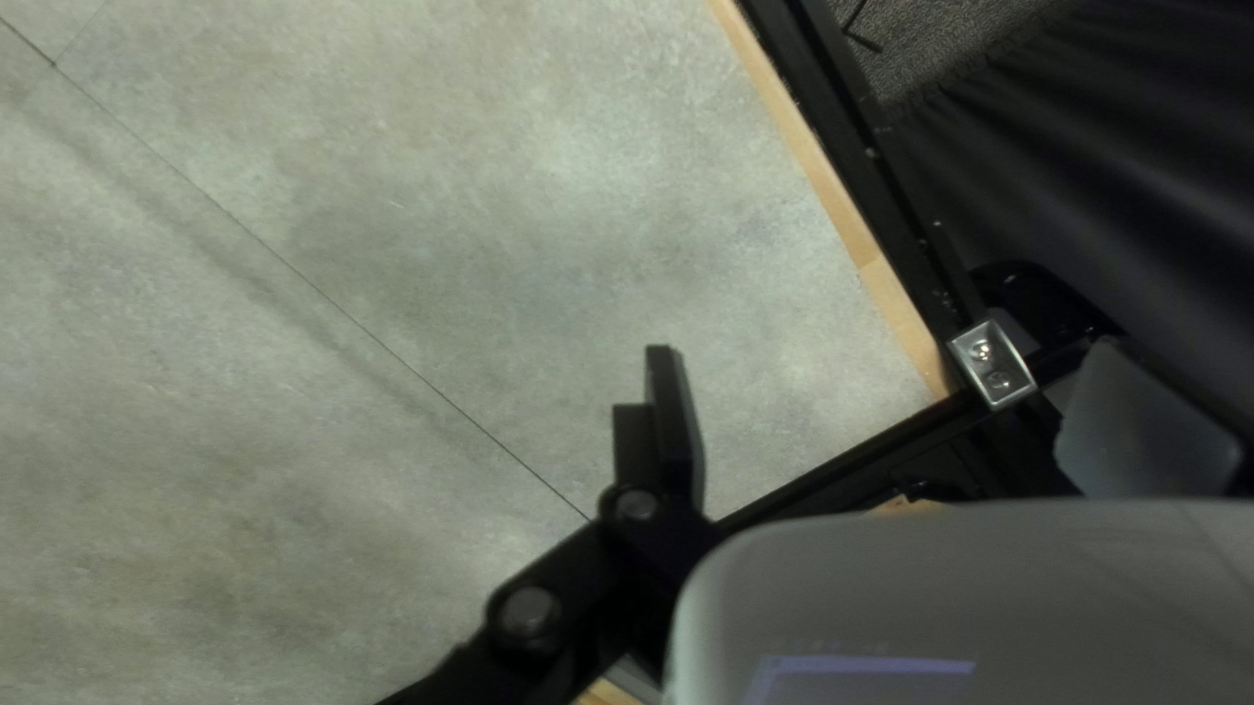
Check the length of the metal bracket at <990, 361>. Answer in millimetres. Just the number. Answer: 34
check: width of the metal bracket at <990, 361> < 9 millimetres? (Y/N) Answer: N
What's the depth of the metal bracket at <990, 361> in this frame in millimetres? Just the number. Answer: 282
